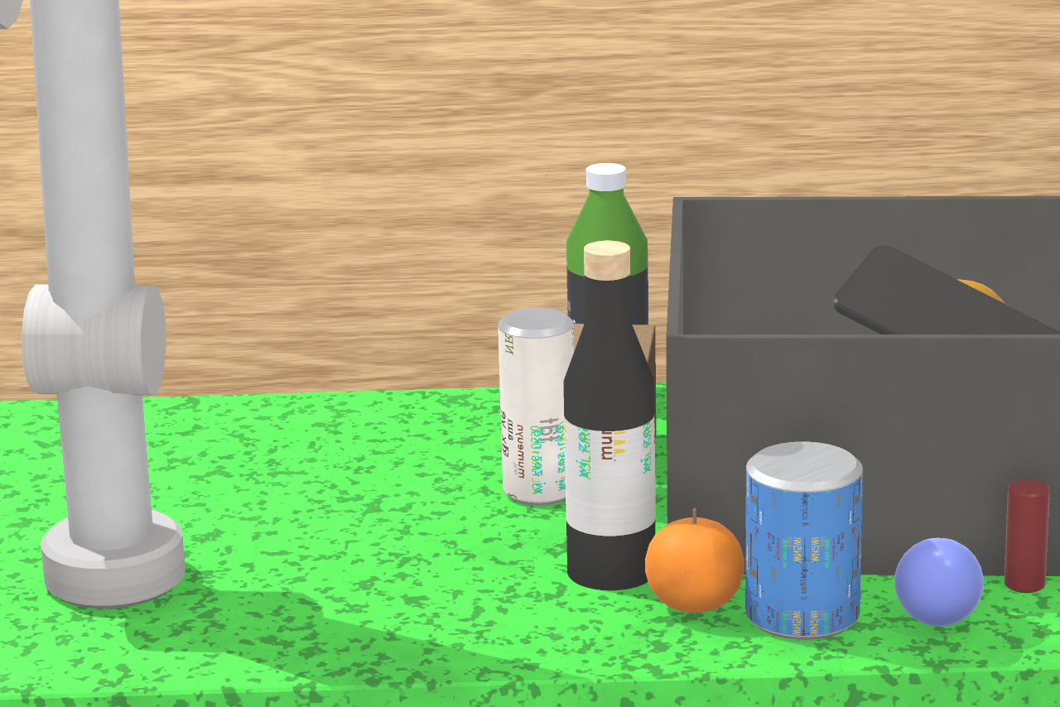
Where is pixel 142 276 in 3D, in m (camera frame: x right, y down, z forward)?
(-0.345, -0.069, 2.491)

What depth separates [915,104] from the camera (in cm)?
244.6

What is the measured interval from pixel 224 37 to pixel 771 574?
34.16 inches

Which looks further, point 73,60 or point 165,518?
point 165,518

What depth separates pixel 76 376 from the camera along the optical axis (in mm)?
1807

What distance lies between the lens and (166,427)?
2148mm

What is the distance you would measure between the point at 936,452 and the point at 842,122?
2.186 ft

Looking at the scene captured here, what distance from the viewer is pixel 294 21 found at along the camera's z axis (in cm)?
241.0

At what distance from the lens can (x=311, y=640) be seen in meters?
1.805

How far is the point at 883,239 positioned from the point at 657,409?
219 millimetres

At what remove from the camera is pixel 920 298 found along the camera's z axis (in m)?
1.920

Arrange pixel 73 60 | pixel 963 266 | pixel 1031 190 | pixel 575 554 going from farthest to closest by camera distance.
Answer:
pixel 1031 190, pixel 963 266, pixel 575 554, pixel 73 60

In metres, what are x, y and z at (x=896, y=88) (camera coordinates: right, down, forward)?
(0.320, -0.232, 2.440)

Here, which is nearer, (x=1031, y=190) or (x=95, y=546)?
(x=95, y=546)

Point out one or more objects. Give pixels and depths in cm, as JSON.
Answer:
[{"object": "ball", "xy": [939, 582], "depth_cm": 177.0}, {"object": "cylinder", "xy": [1026, 536], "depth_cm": 182.8}]

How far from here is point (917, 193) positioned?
8.121 ft

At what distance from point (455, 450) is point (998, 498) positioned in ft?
1.442

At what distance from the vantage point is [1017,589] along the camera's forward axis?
1.844m
